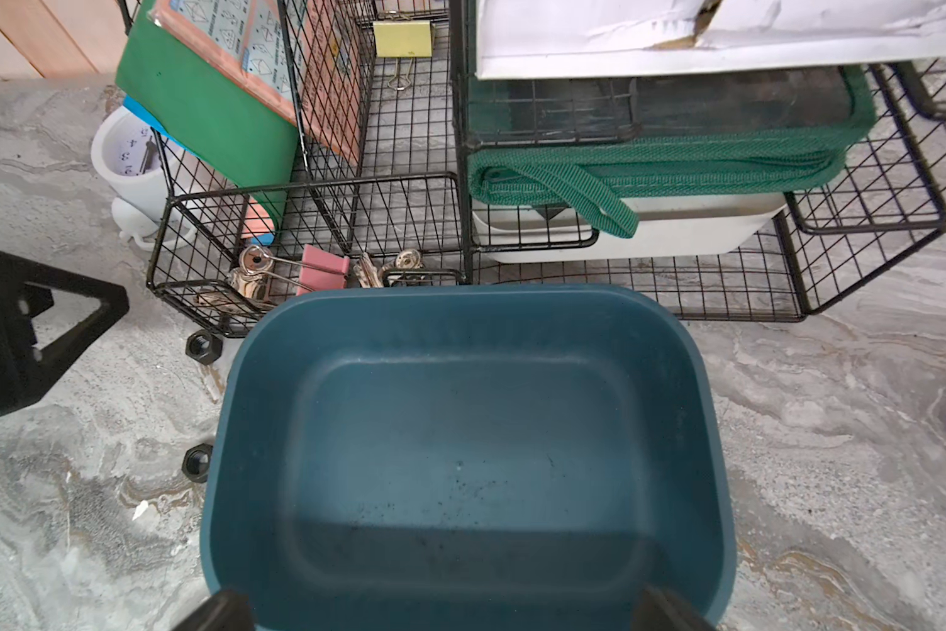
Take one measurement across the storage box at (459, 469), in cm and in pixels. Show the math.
Actual size ~ 25.2 cm
Edges: (212, 459), (726, 481)
Apparent size = sqrt((726 - 212)**2 + (481 - 459)**2) = 514 px
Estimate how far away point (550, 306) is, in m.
0.24
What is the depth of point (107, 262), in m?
0.36
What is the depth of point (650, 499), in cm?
24.9
